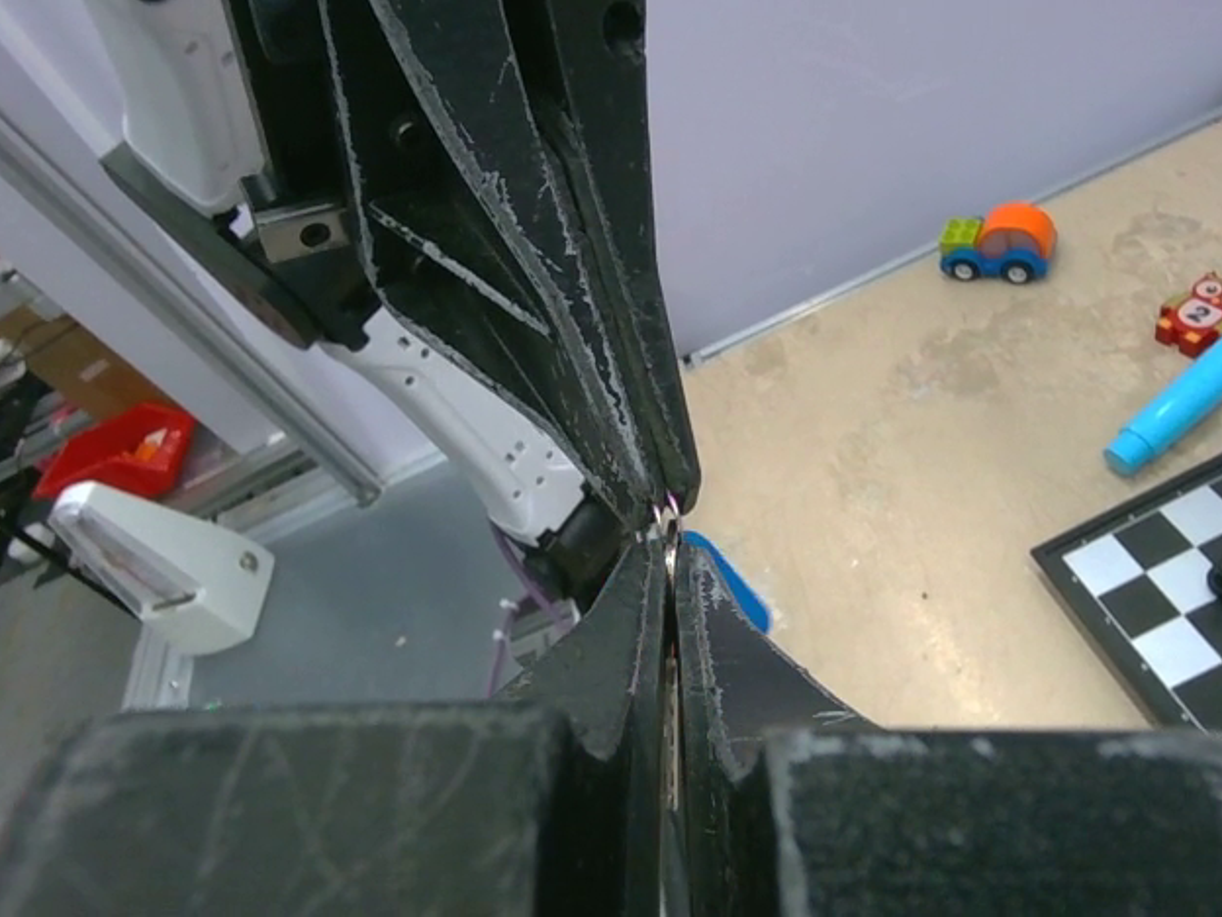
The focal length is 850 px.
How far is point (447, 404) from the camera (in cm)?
51.1
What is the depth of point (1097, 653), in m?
0.547
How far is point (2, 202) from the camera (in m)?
0.814
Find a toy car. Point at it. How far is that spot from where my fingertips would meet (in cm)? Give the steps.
Where the fingertips would meet: pixel (668, 609), depth: about 14.8 cm
Toy car: pixel (1001, 245), depth: about 75.5 cm
Ahead = object depth - fingertip depth = 75.5 - 14.8 = 60.7 cm
Right of the fingertips: about 28.9 cm
Down from the fingertips: about -21.5 cm
Straight-line distance = sqrt(ahead^2 + right^2 + down^2) = sqrt(60.7^2 + 28.9^2 + (-21.5)^2) = 70.6 cm
